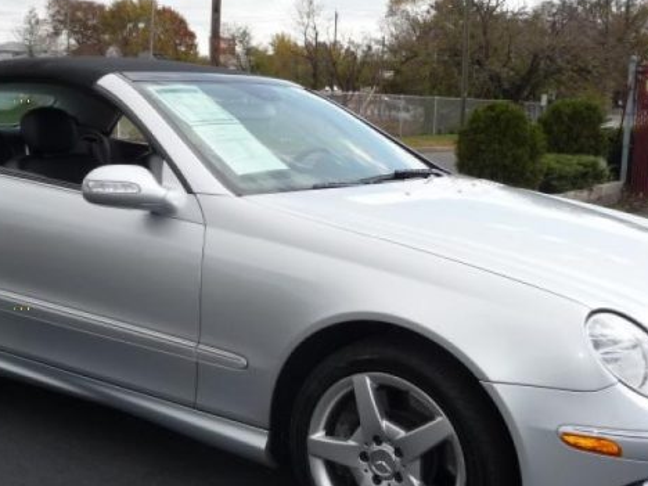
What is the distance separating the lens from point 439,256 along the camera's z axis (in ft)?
8.99

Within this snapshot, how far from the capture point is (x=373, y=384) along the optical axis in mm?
2763

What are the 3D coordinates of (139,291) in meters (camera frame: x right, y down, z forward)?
(-0.64, 0.17, 3.20)

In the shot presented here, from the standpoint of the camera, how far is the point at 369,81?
158 feet

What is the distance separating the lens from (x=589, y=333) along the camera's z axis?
2.51 metres

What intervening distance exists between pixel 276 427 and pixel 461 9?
43.1 m

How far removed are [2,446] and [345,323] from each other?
5.59ft

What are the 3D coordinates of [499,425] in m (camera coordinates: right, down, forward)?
(0.48, 0.50, 2.60)

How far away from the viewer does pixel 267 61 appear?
207ft

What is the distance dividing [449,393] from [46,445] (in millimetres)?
1871

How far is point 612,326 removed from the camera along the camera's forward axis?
255 centimetres

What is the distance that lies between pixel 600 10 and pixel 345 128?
171 ft

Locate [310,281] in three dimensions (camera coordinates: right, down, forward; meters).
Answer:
(-0.04, 0.12, 2.85)

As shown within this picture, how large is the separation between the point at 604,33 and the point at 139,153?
43.9m

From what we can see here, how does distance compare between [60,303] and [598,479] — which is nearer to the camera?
[598,479]

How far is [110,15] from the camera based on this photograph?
2209 centimetres

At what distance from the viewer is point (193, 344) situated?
3092mm

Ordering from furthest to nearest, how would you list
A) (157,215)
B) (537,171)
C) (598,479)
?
(537,171) → (157,215) → (598,479)

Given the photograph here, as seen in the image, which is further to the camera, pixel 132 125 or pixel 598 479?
pixel 132 125

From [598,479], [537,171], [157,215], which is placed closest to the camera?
[598,479]

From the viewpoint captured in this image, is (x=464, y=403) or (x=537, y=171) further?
(x=537, y=171)

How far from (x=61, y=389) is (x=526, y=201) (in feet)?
6.40

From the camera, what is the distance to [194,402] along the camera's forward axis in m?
3.16
